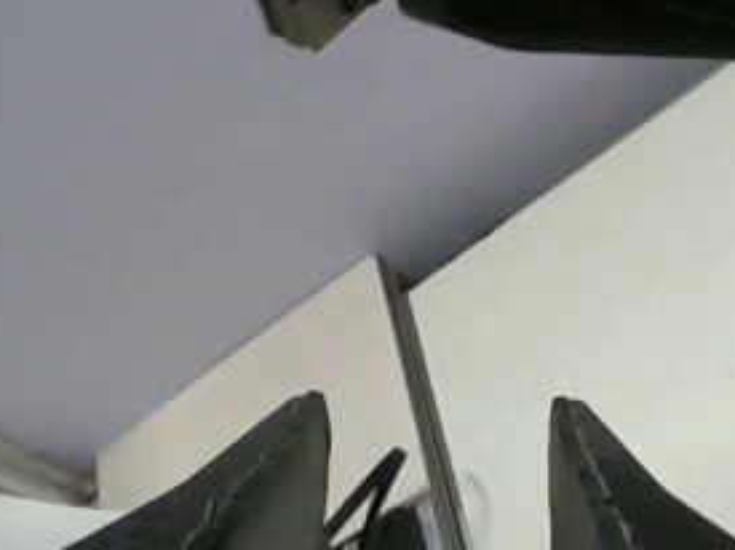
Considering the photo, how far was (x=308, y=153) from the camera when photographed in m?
0.65

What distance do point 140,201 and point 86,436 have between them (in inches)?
8.53

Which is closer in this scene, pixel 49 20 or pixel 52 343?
pixel 49 20

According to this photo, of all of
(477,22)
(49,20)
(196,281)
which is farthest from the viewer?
(196,281)

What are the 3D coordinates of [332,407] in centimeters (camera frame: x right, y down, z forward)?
(-2.0, 8.2, 65.8)

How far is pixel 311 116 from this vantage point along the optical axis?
0.63 m

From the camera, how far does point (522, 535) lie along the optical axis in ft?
1.72

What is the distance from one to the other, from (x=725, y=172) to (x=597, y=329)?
110 mm

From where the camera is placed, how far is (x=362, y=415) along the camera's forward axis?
63.5cm

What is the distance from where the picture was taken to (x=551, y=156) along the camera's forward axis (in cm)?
67.1

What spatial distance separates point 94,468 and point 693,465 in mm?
485

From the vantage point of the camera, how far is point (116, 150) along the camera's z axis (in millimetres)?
626

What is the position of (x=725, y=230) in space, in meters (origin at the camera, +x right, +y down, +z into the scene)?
(0.187, -0.023, 0.534)

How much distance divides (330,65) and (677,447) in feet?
0.95

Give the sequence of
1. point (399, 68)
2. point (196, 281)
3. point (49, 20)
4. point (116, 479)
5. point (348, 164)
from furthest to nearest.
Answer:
point (116, 479) > point (196, 281) > point (348, 164) > point (399, 68) > point (49, 20)

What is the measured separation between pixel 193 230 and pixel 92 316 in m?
0.10

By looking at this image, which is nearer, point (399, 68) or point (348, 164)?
point (399, 68)

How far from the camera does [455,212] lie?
69.2cm

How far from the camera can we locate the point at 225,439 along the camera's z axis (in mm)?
713

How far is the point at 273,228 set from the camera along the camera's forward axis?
0.68 meters

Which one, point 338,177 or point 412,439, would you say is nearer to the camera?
point 412,439

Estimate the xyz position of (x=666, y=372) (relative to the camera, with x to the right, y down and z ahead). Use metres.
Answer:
(0.150, 0.049, 0.513)

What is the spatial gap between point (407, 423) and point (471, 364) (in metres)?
0.05
